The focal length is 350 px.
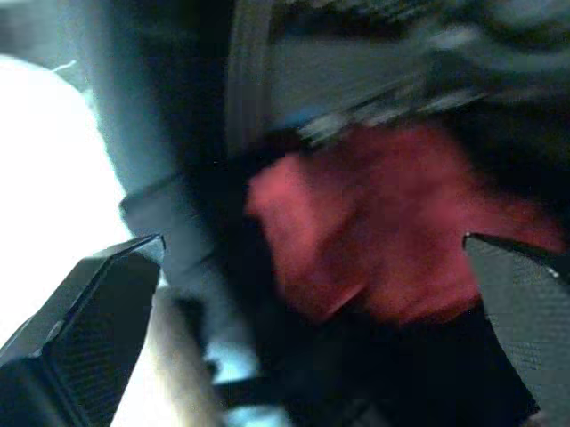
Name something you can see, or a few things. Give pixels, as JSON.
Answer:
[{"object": "coral red garment", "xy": [374, 230]}]

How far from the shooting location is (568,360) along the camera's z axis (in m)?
0.06
